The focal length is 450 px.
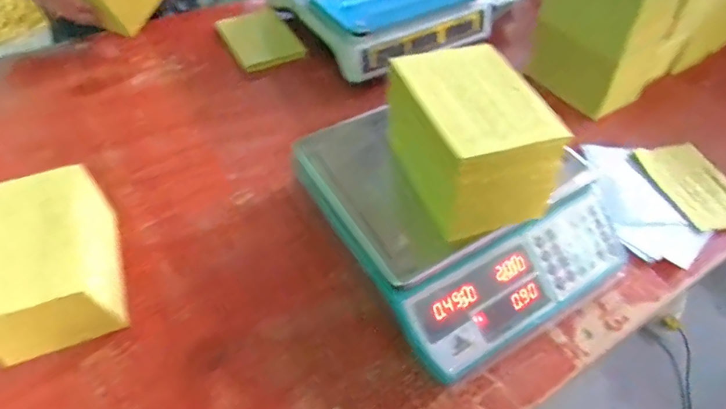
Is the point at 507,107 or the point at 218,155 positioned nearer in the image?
the point at 507,107

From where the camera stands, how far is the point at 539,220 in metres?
0.499

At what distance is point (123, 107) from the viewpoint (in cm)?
71.3

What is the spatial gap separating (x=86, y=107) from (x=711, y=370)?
1904mm

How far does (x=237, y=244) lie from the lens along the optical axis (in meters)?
0.570

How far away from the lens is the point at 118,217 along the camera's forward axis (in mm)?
576

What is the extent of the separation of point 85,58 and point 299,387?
0.709 m

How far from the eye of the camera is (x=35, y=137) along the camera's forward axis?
2.146 ft

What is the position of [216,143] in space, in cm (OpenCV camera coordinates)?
(-21.7, -9.1, 66.9)

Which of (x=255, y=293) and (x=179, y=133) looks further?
(x=179, y=133)

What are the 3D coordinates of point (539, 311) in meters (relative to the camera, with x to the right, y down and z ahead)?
(0.191, 0.116, 0.488)

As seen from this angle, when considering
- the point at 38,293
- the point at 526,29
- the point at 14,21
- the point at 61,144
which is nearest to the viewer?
the point at 38,293

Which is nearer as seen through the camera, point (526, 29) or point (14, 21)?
point (526, 29)

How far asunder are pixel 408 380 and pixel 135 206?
1.346ft

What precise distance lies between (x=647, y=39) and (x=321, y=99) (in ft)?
1.880

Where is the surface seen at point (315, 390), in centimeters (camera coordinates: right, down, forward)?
(-4.9, 19.3, 47.0)

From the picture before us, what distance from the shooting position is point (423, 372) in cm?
47.9

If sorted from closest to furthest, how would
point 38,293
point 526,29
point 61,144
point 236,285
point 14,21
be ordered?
1. point 38,293
2. point 236,285
3. point 61,144
4. point 526,29
5. point 14,21

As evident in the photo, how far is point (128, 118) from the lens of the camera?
0.700 m

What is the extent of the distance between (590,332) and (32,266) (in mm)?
584

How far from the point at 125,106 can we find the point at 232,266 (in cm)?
35.7

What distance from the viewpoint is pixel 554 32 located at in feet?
2.766

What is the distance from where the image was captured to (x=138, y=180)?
0.623 meters
